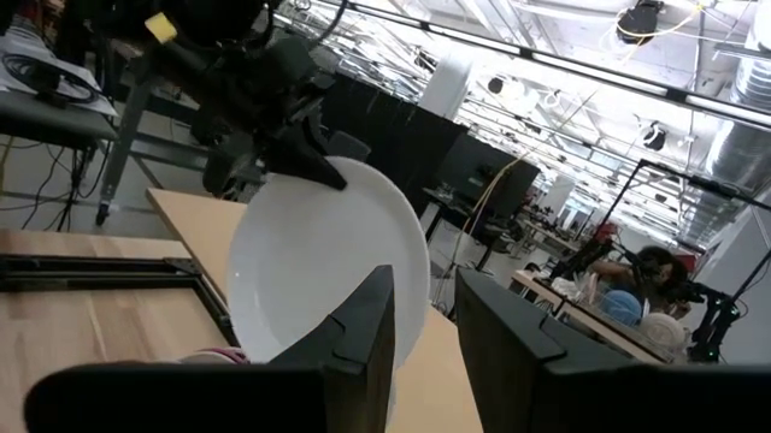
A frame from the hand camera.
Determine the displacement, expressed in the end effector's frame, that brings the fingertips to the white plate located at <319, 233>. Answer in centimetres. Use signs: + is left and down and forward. (8.4, 10.0, 27.5)
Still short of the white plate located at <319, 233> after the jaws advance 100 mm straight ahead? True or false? true
